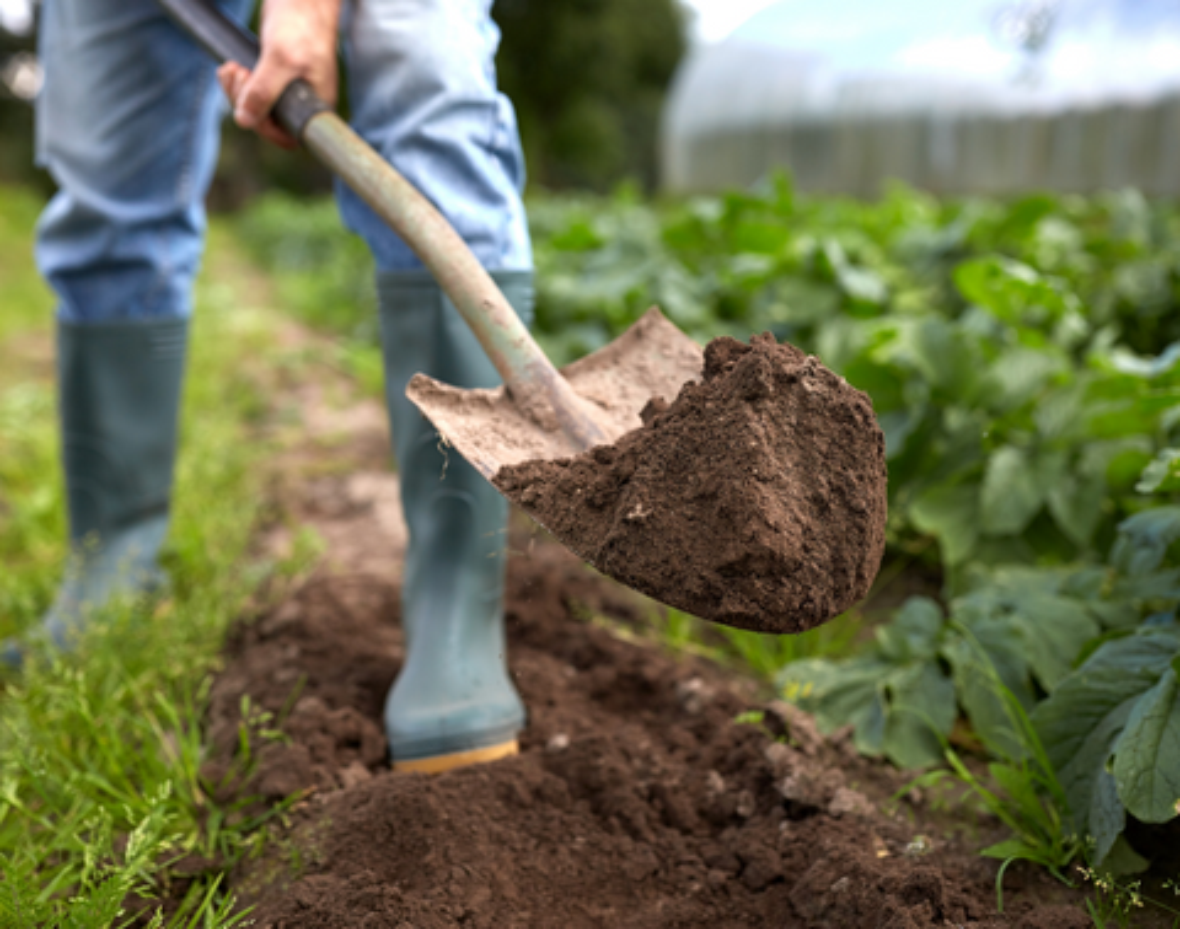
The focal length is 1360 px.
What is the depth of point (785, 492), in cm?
78.4
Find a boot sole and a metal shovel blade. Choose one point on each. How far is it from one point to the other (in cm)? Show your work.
Boot sole: at (458, 760), depth ≈ 94.8 cm
Metal shovel blade: at (588, 379), depth ≈ 98.4 cm
Gap across the image ≈ 28.4 cm
Depth gap = 98.4 − 94.8 = 3.6 cm
Straight-line distance = √(gap across the image² + depth gap²) = √(28.4² + 3.6²) = 28.6 cm
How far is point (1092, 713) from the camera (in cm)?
87.6
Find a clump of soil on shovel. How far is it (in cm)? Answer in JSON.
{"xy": [731, 492], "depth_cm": 77.5}
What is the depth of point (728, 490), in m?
0.776
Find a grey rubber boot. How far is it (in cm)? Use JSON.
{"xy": [446, 546], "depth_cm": 98.3}
